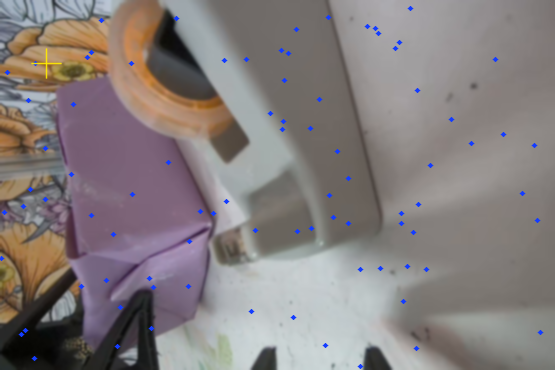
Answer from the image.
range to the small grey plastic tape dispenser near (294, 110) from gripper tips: 77 millimeters
